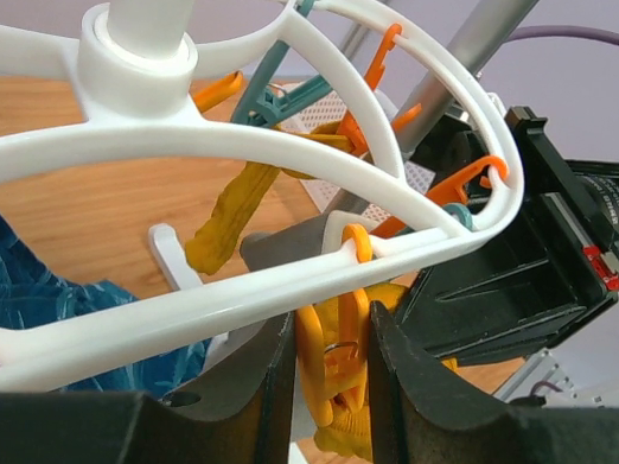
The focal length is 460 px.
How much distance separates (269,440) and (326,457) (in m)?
0.508

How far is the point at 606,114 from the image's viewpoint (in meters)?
0.680

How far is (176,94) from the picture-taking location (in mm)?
104

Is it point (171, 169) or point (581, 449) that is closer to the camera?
point (581, 449)

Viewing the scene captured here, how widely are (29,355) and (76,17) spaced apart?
694 millimetres

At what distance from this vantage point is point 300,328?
0.128 m

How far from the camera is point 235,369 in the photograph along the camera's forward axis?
0.093 metres

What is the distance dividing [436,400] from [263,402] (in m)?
0.030

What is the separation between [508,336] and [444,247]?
69 millimetres

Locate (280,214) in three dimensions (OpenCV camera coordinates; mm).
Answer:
(-44, -27, 728)

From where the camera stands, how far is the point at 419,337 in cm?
16.6

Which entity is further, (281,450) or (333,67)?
(333,67)

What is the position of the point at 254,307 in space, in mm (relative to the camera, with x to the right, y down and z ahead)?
(-12, 17, 103)

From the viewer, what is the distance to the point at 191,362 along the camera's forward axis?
49.6cm

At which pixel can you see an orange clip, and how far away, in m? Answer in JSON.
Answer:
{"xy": [346, 356], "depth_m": 0.136}

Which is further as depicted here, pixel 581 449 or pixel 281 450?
pixel 281 450

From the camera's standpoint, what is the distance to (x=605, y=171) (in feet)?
0.698

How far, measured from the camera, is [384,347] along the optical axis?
107 millimetres
